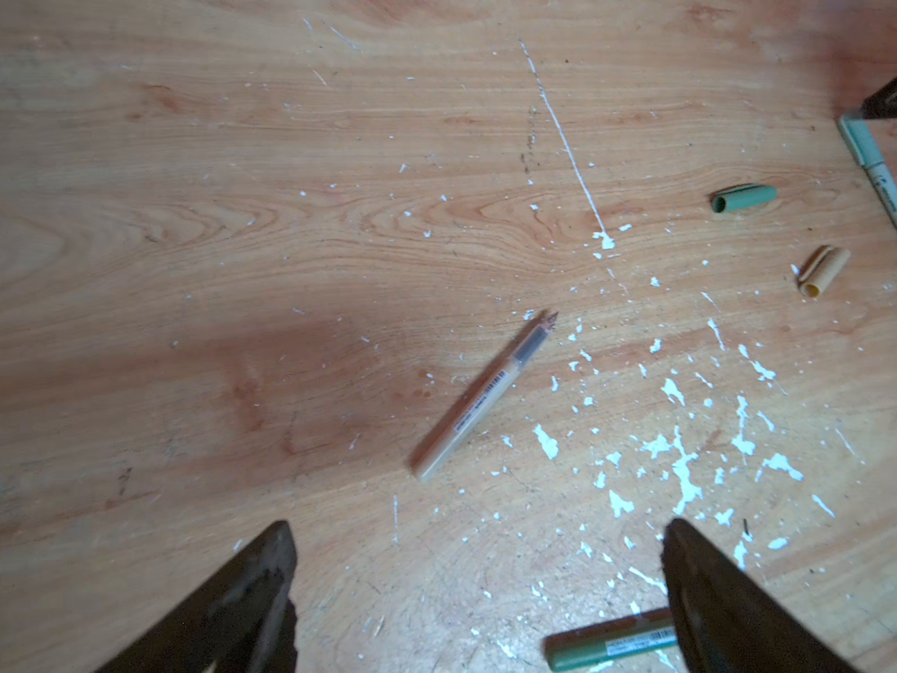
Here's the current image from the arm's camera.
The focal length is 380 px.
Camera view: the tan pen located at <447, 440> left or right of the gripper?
left

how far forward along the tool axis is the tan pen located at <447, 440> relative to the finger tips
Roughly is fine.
4 inches

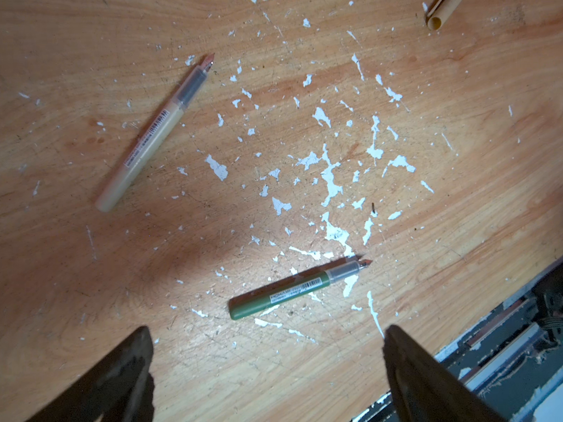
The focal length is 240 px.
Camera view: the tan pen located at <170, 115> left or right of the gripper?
left

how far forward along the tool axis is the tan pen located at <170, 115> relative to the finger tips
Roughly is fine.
4 inches

